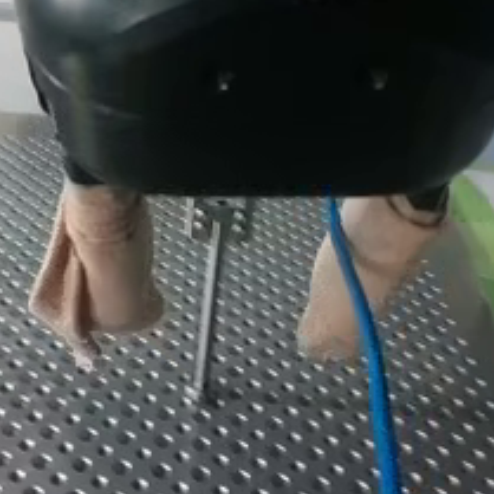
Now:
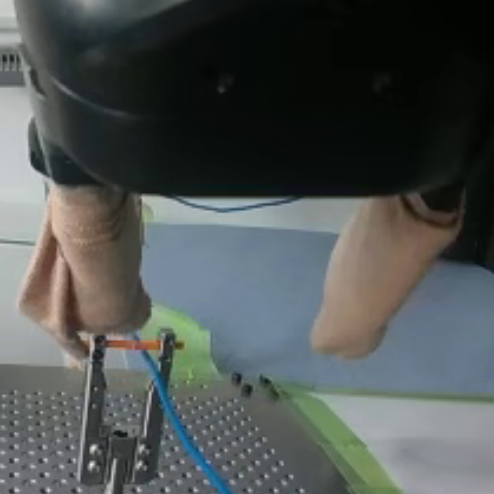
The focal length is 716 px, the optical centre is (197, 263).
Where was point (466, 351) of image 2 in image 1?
out of view
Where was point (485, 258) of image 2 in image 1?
out of view
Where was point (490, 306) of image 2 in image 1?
out of view
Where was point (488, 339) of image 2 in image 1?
out of view
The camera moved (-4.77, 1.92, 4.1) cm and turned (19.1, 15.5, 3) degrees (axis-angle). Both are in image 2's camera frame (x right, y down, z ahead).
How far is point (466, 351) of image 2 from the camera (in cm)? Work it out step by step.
In image 1: out of view, so can't triangulate
Estimated depth ≈ 91.8 cm
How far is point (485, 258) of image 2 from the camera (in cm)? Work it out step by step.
In image 1: out of view, so can't triangulate
Estimated depth ≈ 122.2 cm
